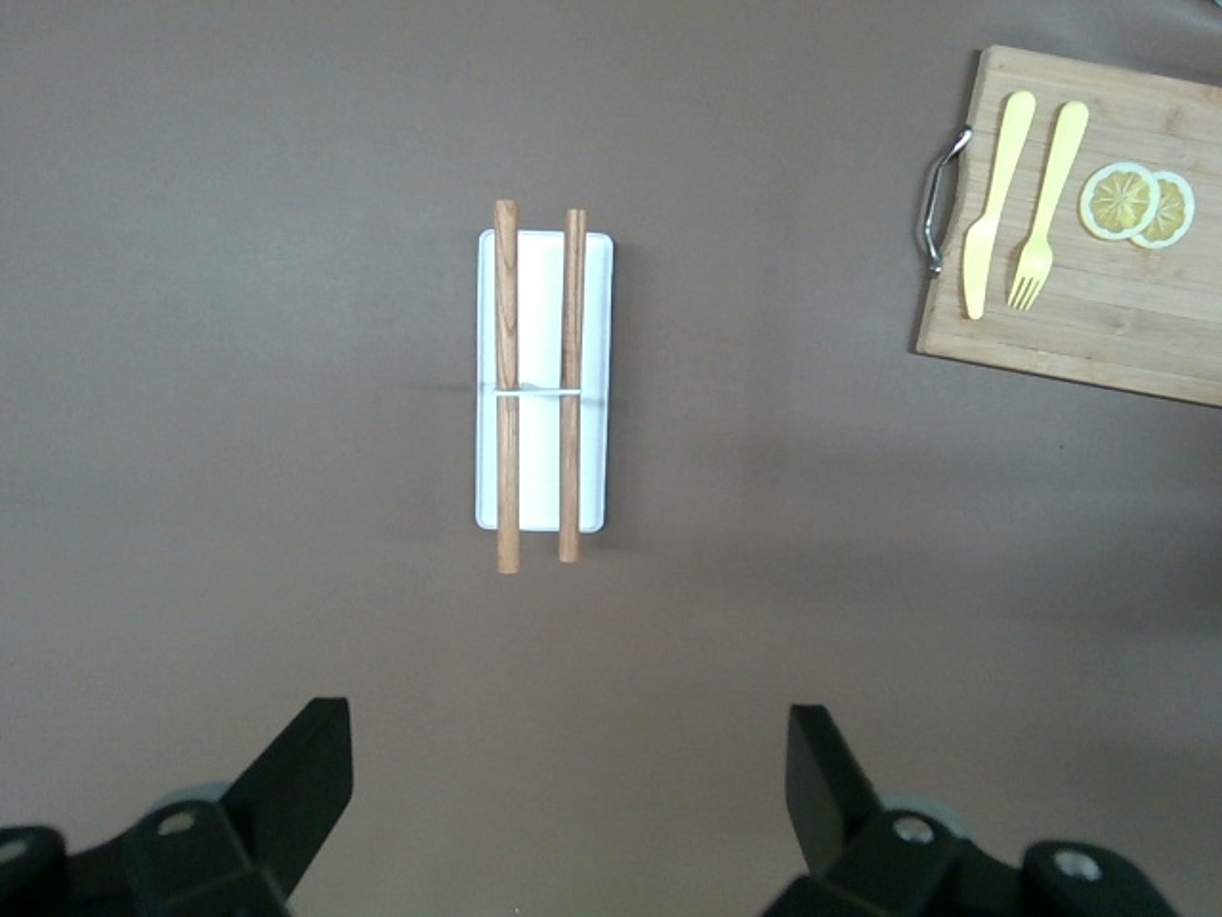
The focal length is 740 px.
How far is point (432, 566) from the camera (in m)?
0.627
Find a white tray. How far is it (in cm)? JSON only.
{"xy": [541, 249], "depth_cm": 58.1}
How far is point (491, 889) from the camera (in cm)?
67.0
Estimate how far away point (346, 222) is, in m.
0.585
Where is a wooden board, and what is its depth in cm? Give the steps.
Position in the image: (1127, 316)
Edge pixels: (1067, 379), (1124, 69)
Apparent size = √((1124 − 1067)² + (379 − 69)²) = 315 px
Real size ≈ 24.4 cm
Depth = focal length × real size ÷ apparent size = 740 × 24.4 ÷ 315 = 57.3 cm
